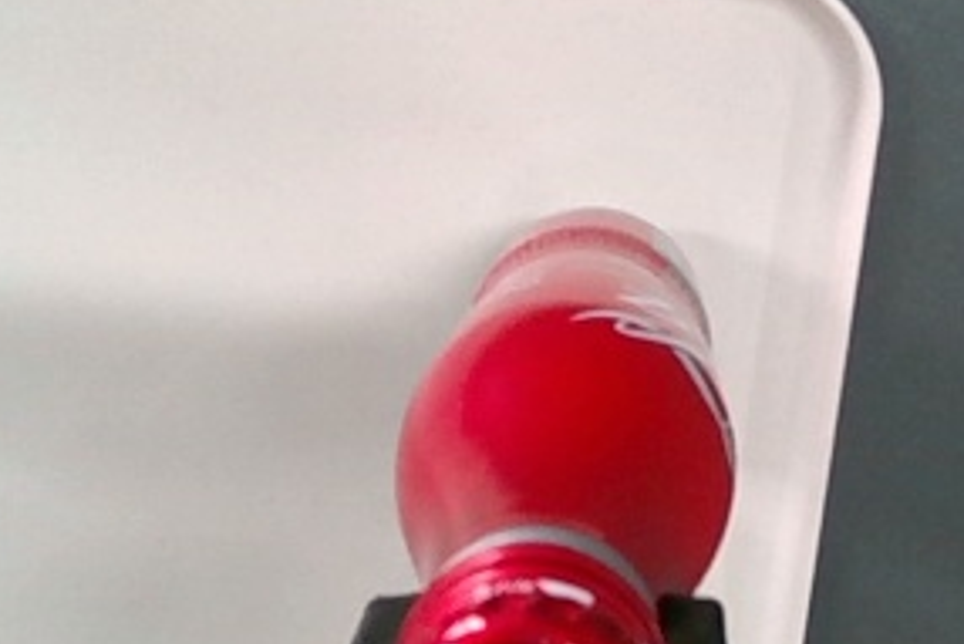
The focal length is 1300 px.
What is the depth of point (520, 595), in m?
0.130
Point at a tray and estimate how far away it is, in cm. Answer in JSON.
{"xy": [5, 237], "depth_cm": 31.8}
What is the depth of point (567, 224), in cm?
29.6
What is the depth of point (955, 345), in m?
0.333
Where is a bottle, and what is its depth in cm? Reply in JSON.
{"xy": [567, 450], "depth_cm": 17.2}
